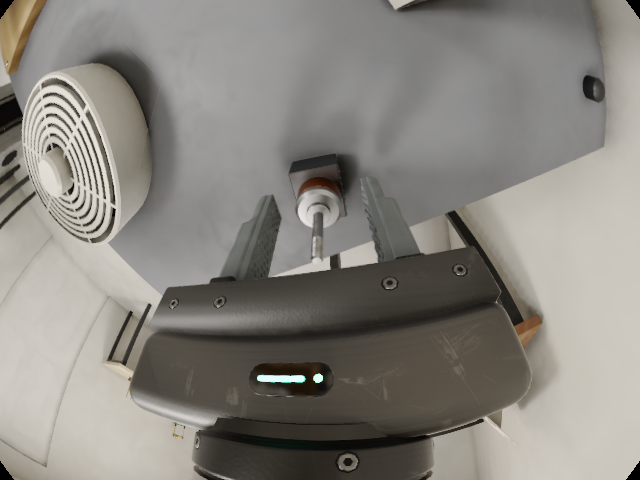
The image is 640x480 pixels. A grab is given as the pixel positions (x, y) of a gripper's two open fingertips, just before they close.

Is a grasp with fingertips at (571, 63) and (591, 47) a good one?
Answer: No

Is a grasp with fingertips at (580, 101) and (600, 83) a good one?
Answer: Yes

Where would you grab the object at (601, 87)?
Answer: [[583, 57], [594, 117]]

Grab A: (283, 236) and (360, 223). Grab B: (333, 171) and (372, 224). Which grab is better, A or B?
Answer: A

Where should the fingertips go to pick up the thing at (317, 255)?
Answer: [[292, 220], [344, 222]]

